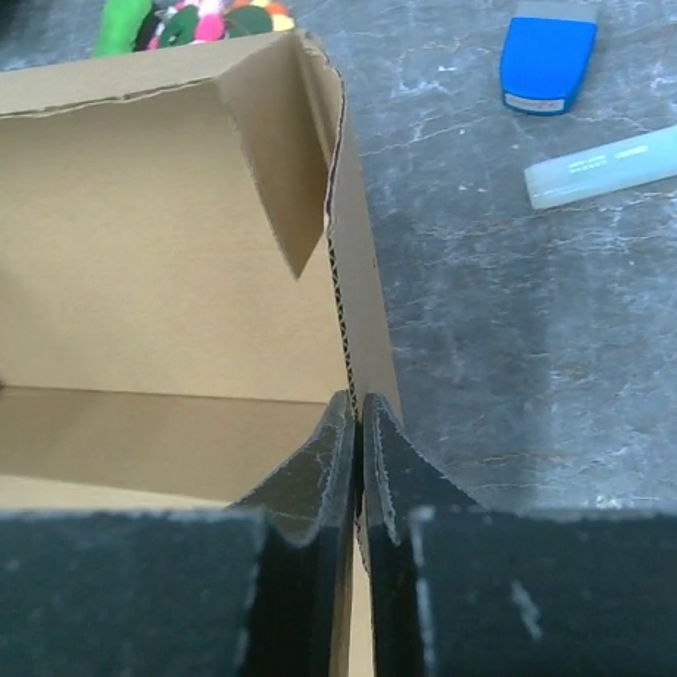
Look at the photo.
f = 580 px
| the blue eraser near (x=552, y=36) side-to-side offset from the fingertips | Right: 10 centimeters. |
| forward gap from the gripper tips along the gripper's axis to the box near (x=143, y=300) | 11 centimeters. |
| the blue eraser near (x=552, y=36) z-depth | 29 centimeters. |
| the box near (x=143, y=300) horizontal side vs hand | Left. |
